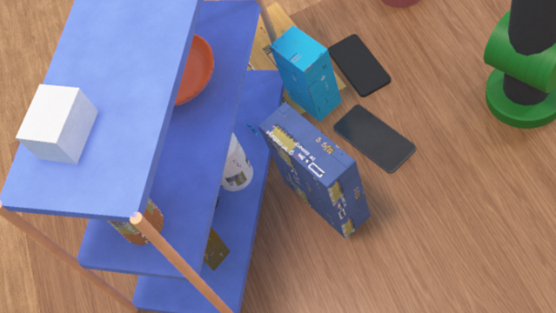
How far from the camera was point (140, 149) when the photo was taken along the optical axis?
877mm

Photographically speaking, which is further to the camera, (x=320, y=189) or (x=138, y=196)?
(x=320, y=189)

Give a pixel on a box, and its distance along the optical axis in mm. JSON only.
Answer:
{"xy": [316, 169], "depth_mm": 1093}

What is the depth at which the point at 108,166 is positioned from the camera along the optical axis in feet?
2.873

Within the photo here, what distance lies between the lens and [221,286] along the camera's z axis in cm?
124.5

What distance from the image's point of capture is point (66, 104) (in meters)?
0.862

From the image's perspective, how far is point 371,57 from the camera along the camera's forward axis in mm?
1416

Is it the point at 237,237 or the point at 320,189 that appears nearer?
the point at 320,189

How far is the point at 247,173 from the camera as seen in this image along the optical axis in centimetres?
130.7

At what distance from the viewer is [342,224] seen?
120.6 cm

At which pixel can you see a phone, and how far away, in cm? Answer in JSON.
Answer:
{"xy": [374, 138], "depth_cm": 133.0}

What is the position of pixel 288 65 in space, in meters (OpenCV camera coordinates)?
(0.019, -0.162, 1.270)

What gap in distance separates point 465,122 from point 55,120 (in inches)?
30.11

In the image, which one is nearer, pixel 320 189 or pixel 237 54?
pixel 320 189

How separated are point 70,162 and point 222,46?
16.35 inches

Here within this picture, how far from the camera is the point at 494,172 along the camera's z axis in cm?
125.8

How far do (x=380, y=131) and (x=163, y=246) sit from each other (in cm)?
57.3

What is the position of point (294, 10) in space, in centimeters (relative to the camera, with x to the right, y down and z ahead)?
(5.4, -47.6, 232.1)

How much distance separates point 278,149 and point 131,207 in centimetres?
37.4
